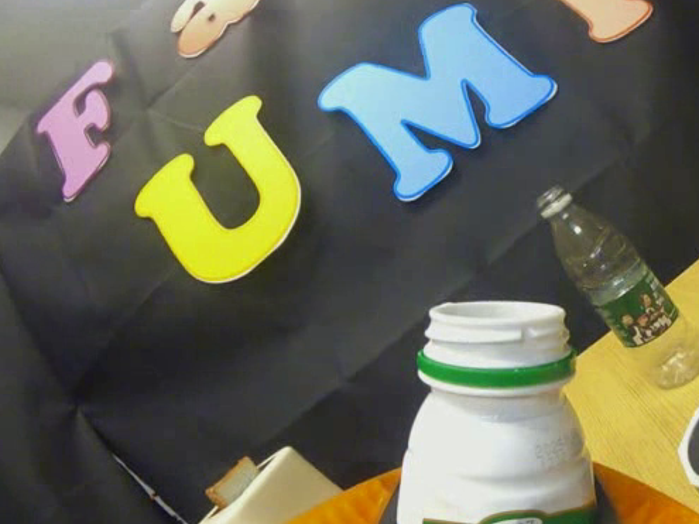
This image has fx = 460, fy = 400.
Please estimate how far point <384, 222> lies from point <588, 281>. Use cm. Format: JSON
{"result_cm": 47.9}
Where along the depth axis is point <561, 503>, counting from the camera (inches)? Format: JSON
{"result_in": 3.4}
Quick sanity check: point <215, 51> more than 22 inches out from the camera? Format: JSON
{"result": true}
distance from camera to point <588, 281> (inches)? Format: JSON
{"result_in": 13.0}
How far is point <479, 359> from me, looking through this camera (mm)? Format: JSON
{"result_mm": 99}
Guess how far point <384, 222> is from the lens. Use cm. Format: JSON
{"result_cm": 78.3}
